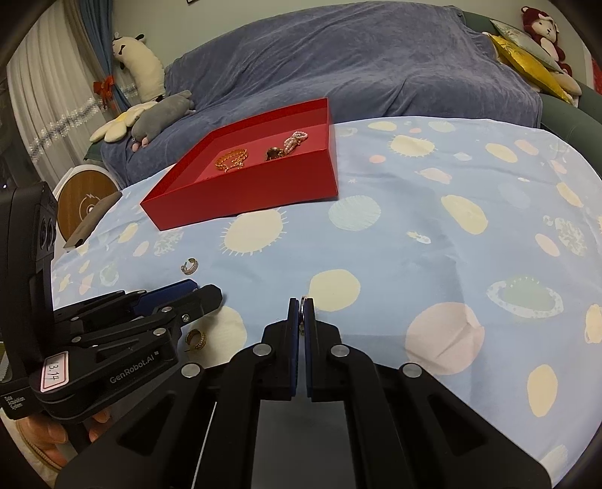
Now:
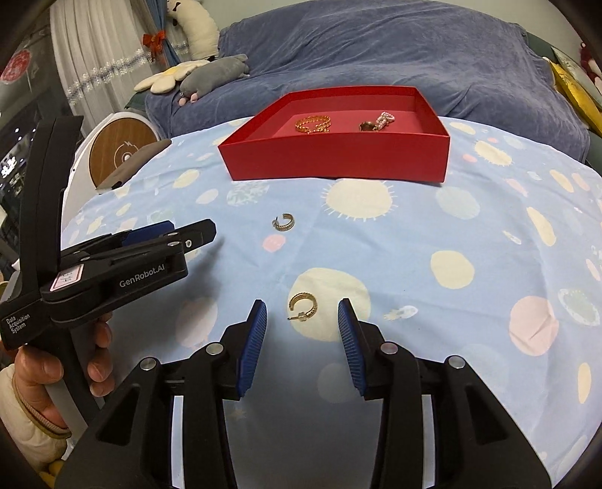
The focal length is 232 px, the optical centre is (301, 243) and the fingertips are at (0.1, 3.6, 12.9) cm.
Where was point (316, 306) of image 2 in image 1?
[204, 340]
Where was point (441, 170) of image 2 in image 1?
[332, 184]
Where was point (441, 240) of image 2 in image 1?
[326, 259]
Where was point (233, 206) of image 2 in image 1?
[157, 256]
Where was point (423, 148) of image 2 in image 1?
[312, 165]
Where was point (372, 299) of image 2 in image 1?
[247, 330]
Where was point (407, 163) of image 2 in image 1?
[300, 184]
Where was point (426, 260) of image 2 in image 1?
[305, 284]
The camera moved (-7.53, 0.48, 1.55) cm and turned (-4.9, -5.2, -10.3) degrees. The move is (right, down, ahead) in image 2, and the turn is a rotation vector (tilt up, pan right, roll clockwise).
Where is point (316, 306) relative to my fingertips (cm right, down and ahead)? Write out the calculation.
Match in image 1: (204, 340)
Lens distortion: too large to triangulate
Depth ~ 14.1 cm
Right of the camera = (x - centre x) * depth / focal length = (316 - 301) * 14.1 / 232 = 0.9 cm
Down from the camera = (y - centre y) * depth / focal length = (306 - 243) * 14.1 / 232 = 3.8 cm
From the fingertips = (right, down, depth) - fingertips = (0.9, 3.8, 14.1) - (0.1, 3.6, 12.9) = (0.8, 0.2, 1.2) cm
Between the fingers? maybe
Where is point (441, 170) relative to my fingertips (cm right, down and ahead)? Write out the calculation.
Match in image 1: (332, 184)
Lens distortion: too large to triangulate
Depth ~ 17.9 cm
Right of the camera ~ 13.1 cm
Down from the camera ~ -6.8 cm
From the fingertips = (right, down, depth) - fingertips = (13.1, -6.8, 17.9) - (0.1, 3.6, 12.9) = (13.0, -10.4, 5.0) cm
Between the fingers? no
